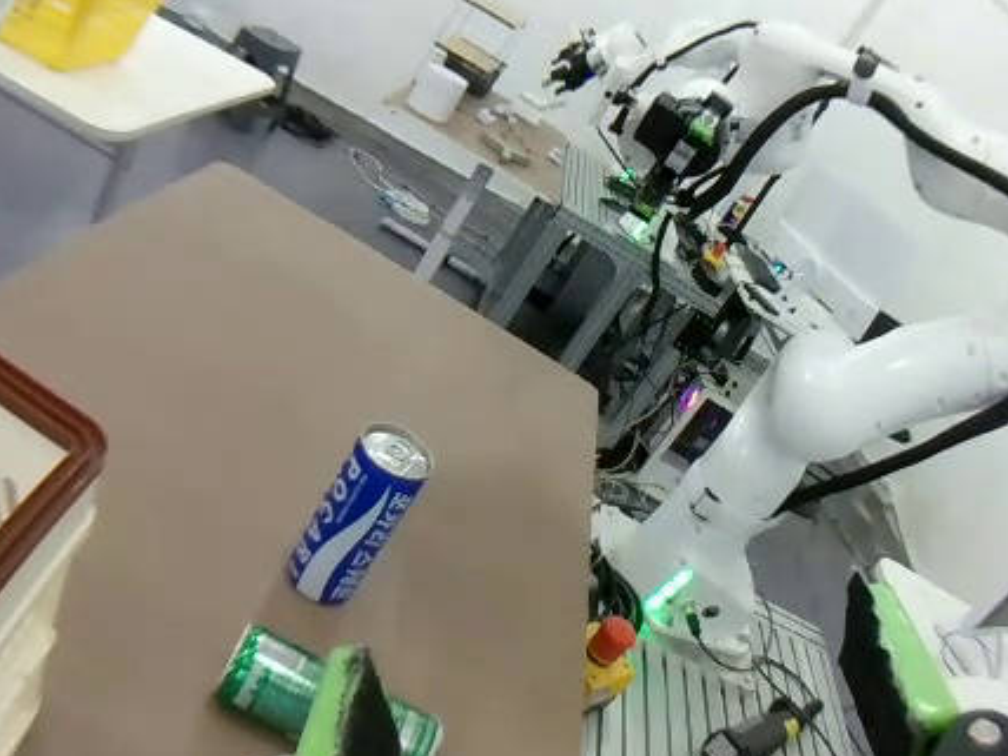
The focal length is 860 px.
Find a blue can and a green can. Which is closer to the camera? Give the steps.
Blue can: pixel (385, 469), depth: about 51.6 cm
Green can: pixel (269, 681), depth: about 44.2 cm
Comparison: 44.2 < 51.6
Answer: green can
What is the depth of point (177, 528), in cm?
54.1
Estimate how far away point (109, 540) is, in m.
0.50
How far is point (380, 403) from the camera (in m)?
0.81
